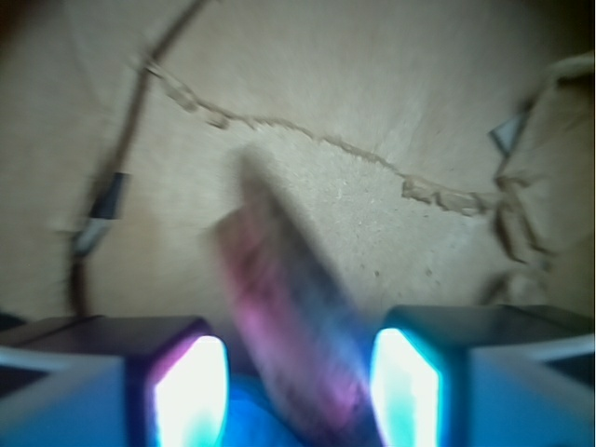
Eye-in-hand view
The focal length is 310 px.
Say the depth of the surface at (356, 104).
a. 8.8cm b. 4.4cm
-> a
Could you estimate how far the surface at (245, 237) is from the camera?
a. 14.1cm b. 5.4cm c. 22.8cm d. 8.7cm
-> d
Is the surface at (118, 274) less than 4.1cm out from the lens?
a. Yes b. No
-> b
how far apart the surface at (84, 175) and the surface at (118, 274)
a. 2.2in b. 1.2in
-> b
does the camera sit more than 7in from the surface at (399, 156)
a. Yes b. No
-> b
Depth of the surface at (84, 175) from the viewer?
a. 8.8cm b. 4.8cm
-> a
